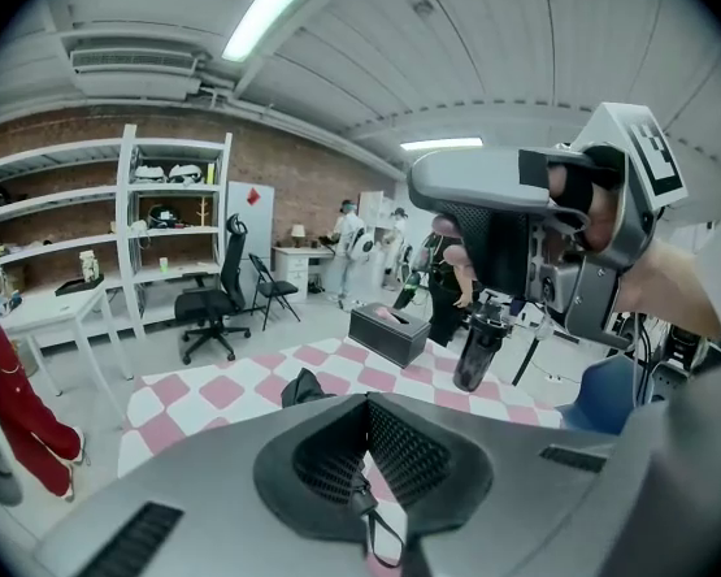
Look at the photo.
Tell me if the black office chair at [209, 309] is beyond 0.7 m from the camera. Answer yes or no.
yes
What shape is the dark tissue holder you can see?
A rectangular box
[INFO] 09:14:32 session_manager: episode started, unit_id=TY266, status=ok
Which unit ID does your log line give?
TY266
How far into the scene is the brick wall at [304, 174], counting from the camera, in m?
2.95 m
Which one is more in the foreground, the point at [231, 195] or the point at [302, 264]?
the point at [231, 195]
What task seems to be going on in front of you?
Handling tabletop objects with grippers
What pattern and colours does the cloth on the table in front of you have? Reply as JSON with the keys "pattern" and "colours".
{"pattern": "checkered", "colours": ["pink", "white"]}
